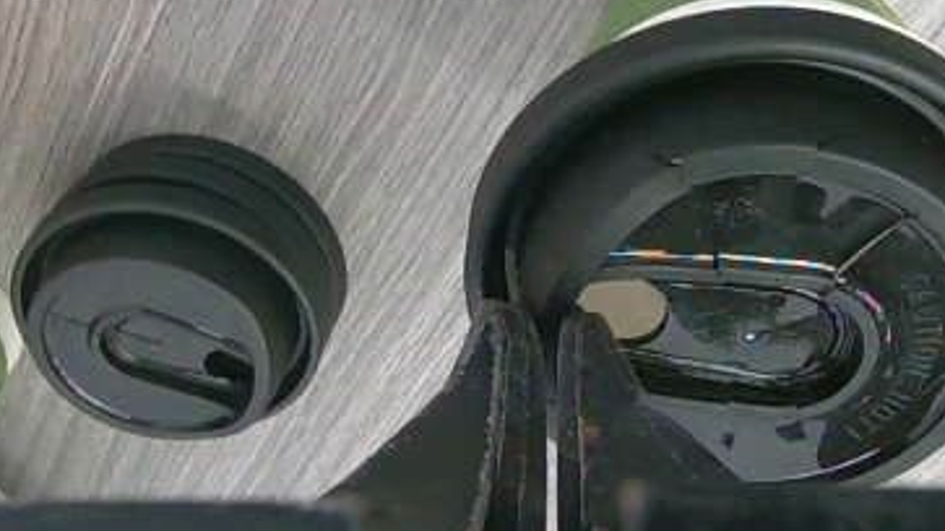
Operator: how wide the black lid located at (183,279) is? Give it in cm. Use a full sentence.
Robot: A gripper closing on the black lid located at (183,279) needs an opening of about 8.5 cm.
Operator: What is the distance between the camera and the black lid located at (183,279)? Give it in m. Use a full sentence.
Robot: The black lid located at (183,279) has a depth from the camera of 0.271 m.
